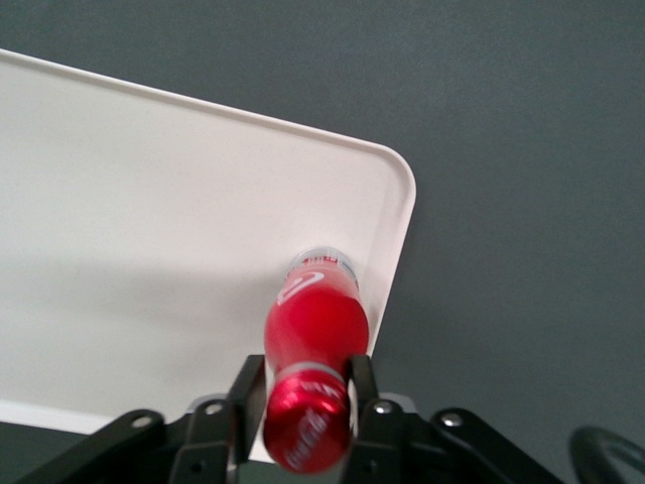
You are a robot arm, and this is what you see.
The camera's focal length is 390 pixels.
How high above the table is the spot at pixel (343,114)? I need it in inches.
0.0 in
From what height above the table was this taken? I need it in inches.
11.1 in
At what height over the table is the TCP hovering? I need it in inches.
5.5 in
